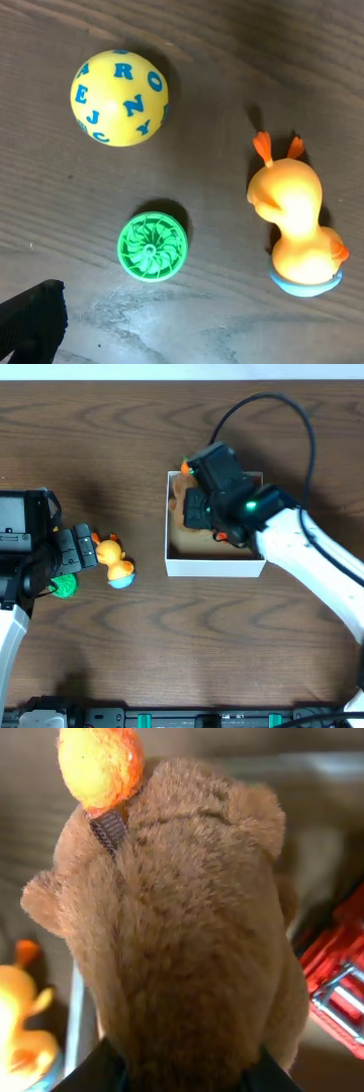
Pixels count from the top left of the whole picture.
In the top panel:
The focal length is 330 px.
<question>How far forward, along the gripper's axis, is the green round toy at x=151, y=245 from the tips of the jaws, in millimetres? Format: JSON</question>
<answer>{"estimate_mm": 124}</answer>
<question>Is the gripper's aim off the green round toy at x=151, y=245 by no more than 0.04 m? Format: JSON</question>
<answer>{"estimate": false}</answer>
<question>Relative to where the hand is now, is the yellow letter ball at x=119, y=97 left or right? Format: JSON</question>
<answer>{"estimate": "left"}</answer>
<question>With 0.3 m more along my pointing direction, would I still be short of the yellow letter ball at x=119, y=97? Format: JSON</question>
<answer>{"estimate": false}</answer>
